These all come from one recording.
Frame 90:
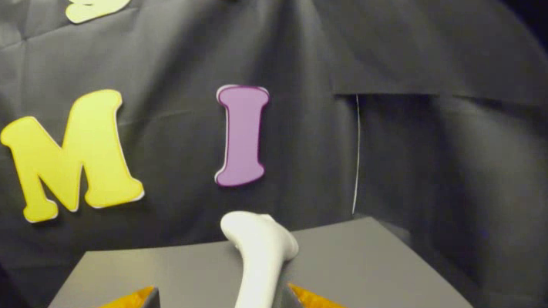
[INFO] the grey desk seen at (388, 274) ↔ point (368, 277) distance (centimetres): 2.8
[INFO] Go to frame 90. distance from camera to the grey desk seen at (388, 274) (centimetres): 25.6
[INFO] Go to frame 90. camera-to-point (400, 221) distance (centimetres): 56.5
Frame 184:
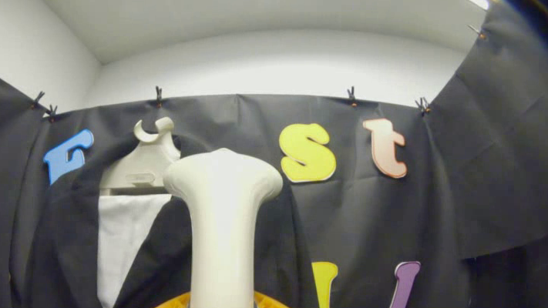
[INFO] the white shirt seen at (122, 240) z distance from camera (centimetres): 24.5
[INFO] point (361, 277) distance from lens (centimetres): 62.9
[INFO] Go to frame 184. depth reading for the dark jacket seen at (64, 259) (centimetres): 18.9
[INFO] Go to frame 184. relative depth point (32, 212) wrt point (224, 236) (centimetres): 45.3
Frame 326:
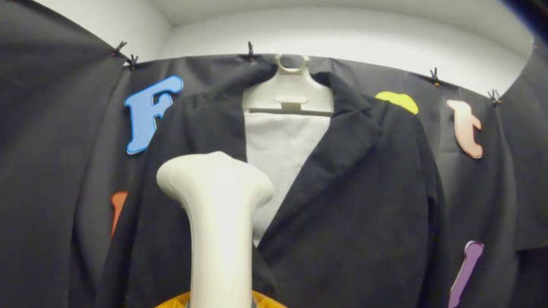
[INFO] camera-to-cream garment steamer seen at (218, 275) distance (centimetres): 10.2
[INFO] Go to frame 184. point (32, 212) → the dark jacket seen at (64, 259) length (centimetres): 75.0
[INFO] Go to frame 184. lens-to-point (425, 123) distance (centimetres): 94.0
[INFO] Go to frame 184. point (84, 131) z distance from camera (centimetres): 81.8
